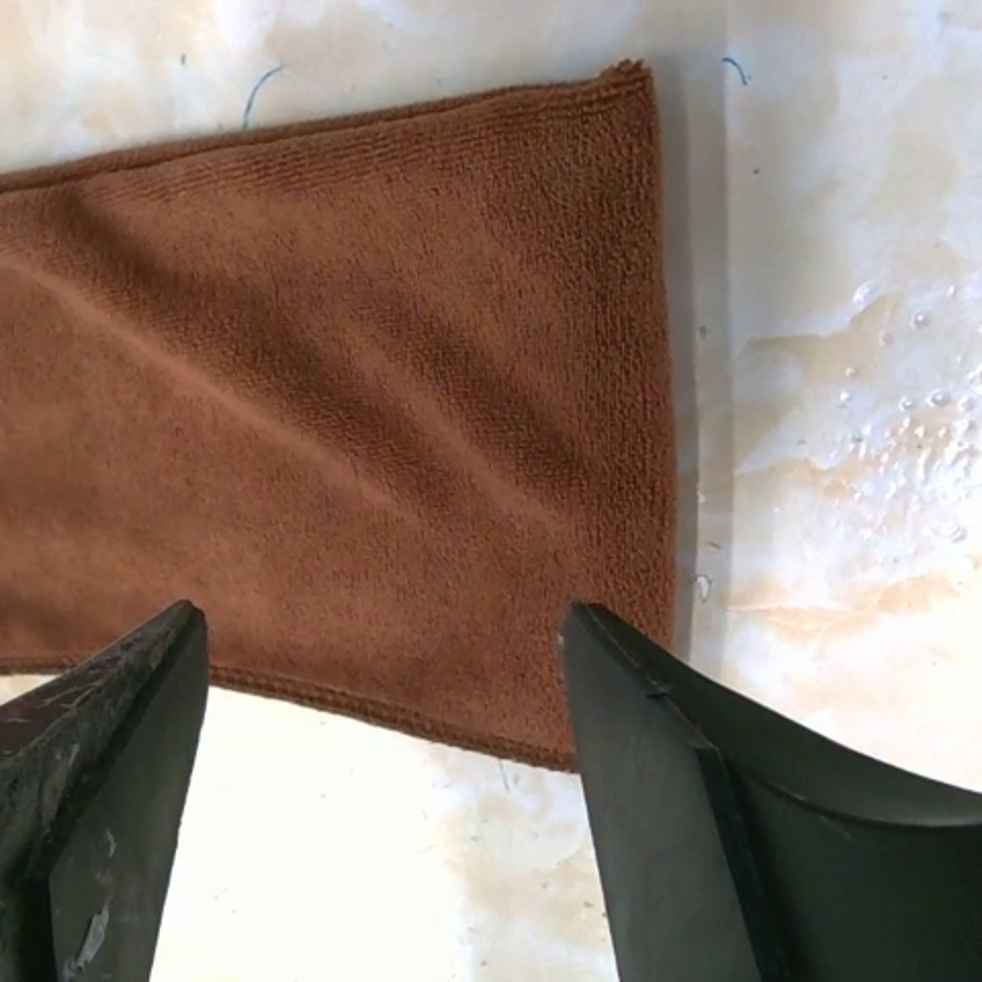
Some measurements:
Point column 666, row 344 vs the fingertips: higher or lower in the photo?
higher
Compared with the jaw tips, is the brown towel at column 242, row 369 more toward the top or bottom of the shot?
top
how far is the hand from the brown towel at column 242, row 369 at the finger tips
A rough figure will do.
approx. 0.10 metres
